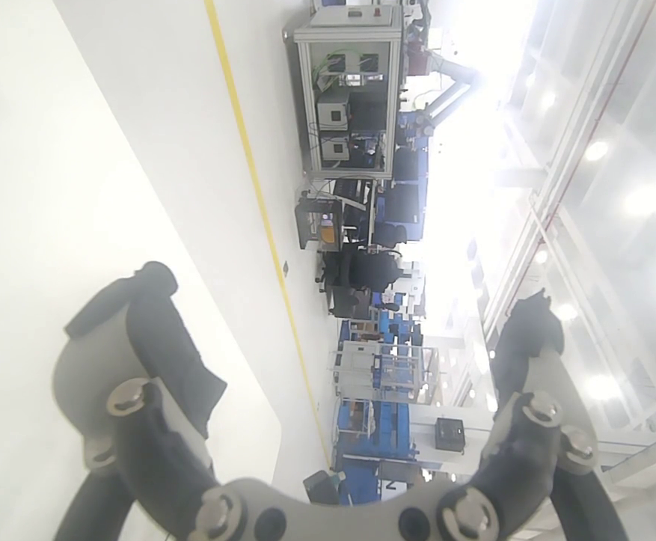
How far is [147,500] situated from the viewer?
0.071 meters

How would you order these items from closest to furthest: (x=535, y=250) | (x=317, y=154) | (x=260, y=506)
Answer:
(x=260, y=506)
(x=317, y=154)
(x=535, y=250)

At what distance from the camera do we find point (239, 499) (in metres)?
0.066

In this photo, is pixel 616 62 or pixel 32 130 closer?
pixel 32 130

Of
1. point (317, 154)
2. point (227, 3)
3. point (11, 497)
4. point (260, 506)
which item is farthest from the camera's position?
point (317, 154)

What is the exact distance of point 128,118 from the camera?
126.5cm

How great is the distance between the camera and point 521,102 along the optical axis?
598.7 centimetres

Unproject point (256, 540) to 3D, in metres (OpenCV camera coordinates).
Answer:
(-0.013, 0.051, 0.061)

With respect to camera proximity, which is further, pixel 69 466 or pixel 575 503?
pixel 69 466

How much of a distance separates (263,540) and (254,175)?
2348mm

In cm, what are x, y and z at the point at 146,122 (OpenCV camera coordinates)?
(-66.7, -54.5, 133.7)

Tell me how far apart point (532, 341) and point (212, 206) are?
1.853 metres

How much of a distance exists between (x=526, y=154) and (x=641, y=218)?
2286mm

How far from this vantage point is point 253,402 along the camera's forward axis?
0.709 m

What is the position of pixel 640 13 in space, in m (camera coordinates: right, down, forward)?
(3.722, -3.027, 3.878)

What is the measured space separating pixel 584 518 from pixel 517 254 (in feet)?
22.565

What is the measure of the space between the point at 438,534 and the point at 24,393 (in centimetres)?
35.2

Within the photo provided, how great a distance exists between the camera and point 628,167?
4.072 metres

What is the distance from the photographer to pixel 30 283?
0.297 metres

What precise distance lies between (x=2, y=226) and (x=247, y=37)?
2.228m

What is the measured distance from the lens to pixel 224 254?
195.7cm

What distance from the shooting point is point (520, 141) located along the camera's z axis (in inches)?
227.64
